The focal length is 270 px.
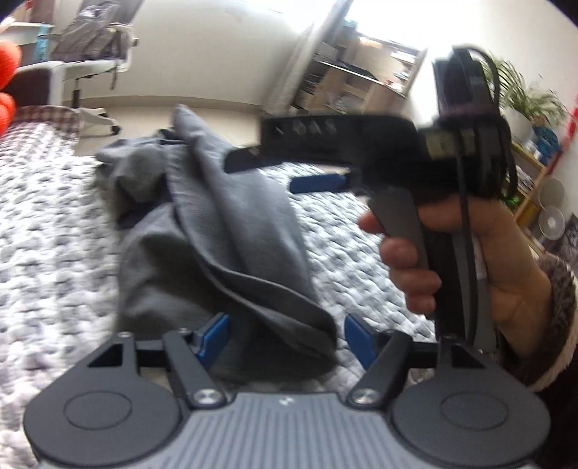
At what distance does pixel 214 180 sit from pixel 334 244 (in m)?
0.175

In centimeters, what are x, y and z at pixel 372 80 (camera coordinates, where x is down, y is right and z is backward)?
(-131.3, 64.9, -166.3)

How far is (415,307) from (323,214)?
246 millimetres

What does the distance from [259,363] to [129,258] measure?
121mm

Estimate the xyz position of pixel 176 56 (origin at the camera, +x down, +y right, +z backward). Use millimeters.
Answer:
(-1585, -874, -1592)

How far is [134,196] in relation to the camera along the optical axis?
22.6 centimetres

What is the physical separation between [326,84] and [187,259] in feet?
8.179

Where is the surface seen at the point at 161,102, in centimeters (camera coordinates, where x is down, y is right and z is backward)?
(-124.8, -102.1, -178.7)

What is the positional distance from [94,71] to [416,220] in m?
1.506

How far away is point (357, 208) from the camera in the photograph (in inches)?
17.85

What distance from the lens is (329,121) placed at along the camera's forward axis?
121 mm

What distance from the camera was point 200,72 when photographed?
180.3 cm

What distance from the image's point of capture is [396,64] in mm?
1741

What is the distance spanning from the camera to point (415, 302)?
157 mm

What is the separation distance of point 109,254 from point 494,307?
1.012 ft

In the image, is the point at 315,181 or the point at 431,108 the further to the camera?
the point at 431,108

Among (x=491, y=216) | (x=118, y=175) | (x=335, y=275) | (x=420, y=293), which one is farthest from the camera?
(x=335, y=275)

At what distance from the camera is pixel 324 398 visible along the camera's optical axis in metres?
0.061

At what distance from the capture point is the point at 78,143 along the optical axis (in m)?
1.045

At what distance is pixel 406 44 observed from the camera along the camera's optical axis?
5.144ft

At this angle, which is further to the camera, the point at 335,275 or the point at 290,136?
the point at 335,275

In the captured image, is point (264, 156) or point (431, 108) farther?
point (431, 108)

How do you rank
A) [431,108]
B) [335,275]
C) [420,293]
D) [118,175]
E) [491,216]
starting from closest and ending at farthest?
[491,216]
[420,293]
[118,175]
[335,275]
[431,108]
